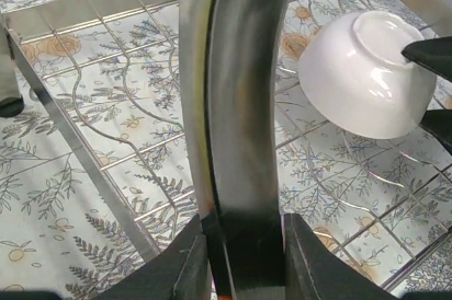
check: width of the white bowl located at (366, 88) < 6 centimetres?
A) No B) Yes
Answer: A
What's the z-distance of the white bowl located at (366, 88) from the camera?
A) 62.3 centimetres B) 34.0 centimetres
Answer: B
